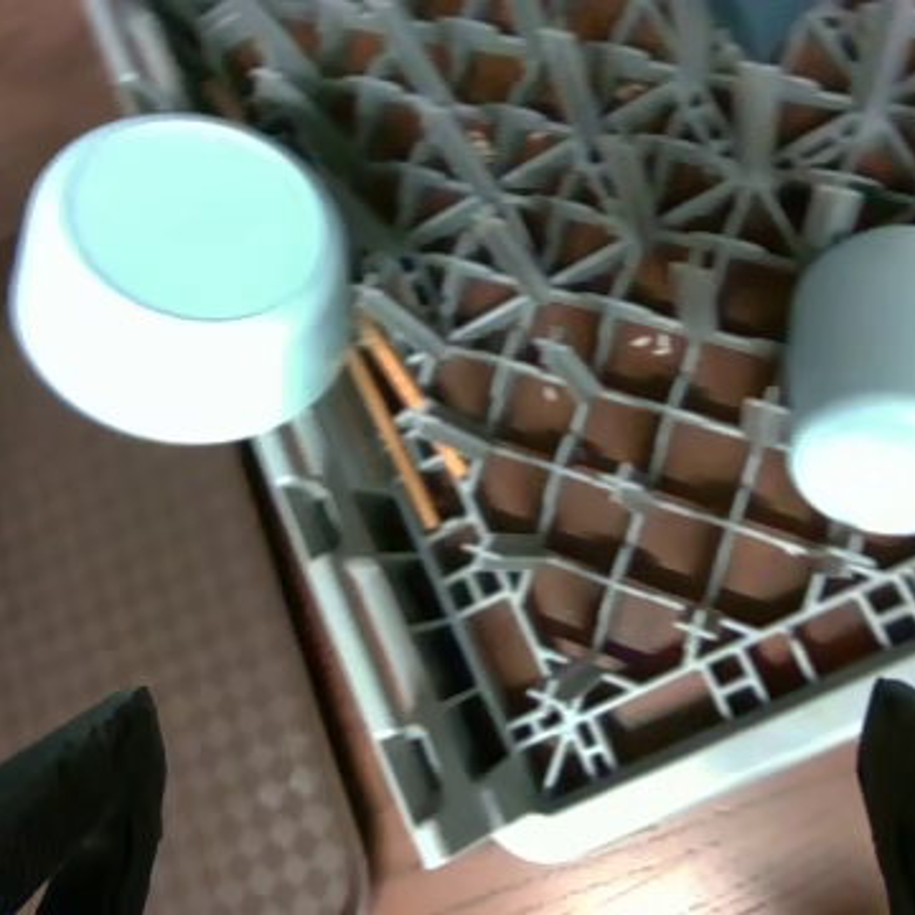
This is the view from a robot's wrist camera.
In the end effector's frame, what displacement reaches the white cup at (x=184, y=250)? 108 mm to the left, 21 mm up, 192 mm forward.
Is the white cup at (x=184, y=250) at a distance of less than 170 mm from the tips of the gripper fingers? No.
